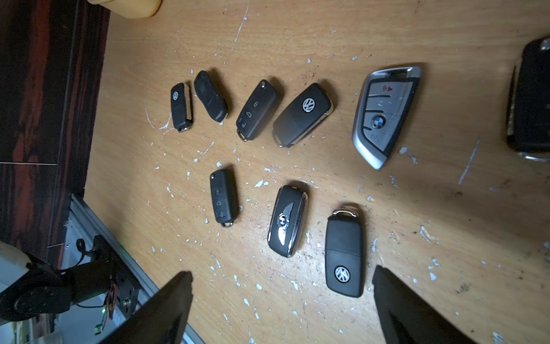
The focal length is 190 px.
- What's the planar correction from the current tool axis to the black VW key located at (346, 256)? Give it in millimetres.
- 57 millimetres right; 46 millimetres down.
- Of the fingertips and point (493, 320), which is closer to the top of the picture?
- The fingertips.
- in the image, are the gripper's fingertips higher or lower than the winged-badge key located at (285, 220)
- Lower.
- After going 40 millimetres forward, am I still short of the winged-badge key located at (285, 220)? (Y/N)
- Y.
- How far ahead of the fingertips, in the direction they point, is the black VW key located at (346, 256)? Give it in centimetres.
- 5.4 centimetres.
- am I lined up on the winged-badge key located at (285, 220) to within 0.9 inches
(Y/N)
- N.
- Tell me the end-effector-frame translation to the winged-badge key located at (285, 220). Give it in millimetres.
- 6 millimetres right; 39 millimetres down; 89 millimetres forward.
